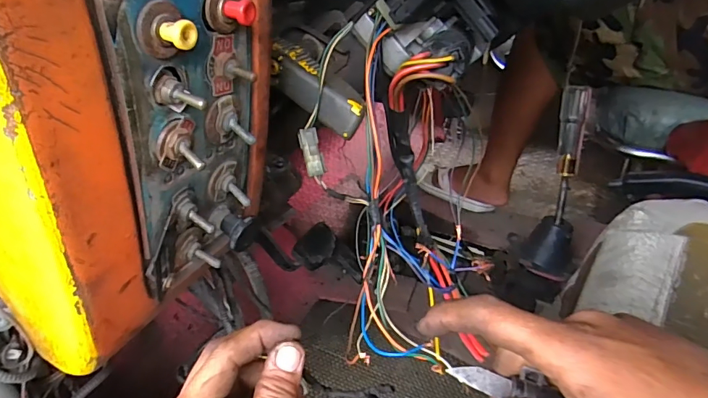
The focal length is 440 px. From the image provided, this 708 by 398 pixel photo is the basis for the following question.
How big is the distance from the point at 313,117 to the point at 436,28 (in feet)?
0.378

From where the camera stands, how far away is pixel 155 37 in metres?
0.189

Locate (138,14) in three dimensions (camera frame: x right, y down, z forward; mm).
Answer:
(-94, -80, 181)

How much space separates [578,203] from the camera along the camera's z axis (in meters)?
1.216

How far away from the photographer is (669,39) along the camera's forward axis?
790 millimetres

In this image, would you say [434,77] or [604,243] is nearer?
[434,77]

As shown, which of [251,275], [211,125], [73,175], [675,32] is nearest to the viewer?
[73,175]

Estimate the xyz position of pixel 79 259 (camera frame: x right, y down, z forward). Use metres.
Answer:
(-0.131, 0.029, 0.201)

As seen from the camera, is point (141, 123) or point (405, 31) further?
point (405, 31)

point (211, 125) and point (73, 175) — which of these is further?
point (211, 125)

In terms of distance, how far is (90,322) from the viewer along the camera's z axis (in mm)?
230

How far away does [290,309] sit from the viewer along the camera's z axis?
33.03 inches

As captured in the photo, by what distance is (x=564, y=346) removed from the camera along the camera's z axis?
0.699ft

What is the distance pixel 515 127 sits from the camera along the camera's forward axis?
1046 mm

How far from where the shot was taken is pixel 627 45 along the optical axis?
825 mm

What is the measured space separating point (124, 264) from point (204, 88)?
0.350ft

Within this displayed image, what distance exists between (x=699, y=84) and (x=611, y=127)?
0.145 m

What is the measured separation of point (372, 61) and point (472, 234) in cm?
84.5

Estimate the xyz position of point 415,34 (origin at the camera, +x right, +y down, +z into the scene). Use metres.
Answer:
(0.046, -0.127, 0.337)

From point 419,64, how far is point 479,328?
0.172m

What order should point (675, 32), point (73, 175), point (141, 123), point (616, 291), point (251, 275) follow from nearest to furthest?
point (73, 175) → point (141, 123) → point (616, 291) → point (251, 275) → point (675, 32)

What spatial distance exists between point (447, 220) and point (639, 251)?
27.96 inches

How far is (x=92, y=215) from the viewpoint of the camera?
0.198 meters
